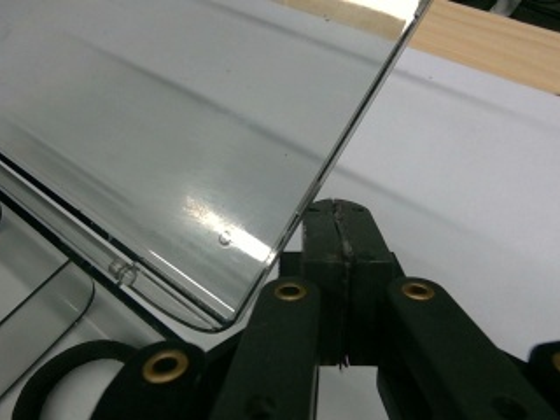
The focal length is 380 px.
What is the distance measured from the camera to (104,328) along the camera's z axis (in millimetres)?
132

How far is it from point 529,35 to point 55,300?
304 mm

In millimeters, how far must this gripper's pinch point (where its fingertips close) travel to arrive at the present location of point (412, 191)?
60

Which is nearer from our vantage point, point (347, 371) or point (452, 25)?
point (347, 371)

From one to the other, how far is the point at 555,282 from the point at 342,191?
0.08 metres

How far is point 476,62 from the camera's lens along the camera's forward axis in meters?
0.23

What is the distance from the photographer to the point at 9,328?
0.444 ft

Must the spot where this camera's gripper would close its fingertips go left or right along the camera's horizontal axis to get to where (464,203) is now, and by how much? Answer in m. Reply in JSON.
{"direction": "right", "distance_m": 0.059}

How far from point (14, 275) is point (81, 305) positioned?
32 millimetres

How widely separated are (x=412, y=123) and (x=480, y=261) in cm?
7.3

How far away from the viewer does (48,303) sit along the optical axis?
5.48 inches

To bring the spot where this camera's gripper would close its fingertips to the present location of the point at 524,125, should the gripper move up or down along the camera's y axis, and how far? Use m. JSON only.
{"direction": "up", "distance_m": 0.046}

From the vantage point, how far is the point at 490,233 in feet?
0.46

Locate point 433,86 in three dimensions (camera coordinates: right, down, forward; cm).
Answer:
(7.8, -6.2, 18.8)

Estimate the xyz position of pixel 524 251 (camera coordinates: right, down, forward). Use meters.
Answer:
(0.091, 0.015, 0.136)

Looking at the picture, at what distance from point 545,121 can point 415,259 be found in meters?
0.10

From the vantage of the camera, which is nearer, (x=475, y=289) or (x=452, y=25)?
(x=475, y=289)

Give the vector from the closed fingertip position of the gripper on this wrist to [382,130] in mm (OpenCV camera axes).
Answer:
(33, -43, 63)

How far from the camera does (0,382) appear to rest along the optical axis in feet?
0.41

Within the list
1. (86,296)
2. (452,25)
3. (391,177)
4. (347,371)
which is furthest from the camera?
(452,25)

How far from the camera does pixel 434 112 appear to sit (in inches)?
7.00

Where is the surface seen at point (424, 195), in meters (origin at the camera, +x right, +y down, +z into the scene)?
(0.059, -0.006, 0.153)

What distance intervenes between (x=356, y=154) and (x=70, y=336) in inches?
5.09

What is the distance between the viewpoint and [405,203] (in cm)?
15.1

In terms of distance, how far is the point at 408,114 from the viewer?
0.18m

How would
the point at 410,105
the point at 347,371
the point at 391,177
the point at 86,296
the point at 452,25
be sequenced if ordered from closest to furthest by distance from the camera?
the point at 347,371 → the point at 86,296 → the point at 391,177 → the point at 410,105 → the point at 452,25
